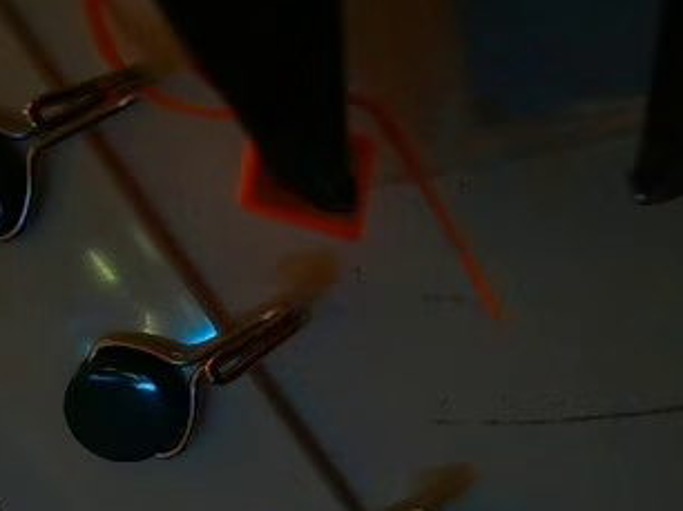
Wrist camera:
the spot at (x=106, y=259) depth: 18 cm
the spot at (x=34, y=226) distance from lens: 17 cm
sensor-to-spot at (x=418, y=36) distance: 16 cm
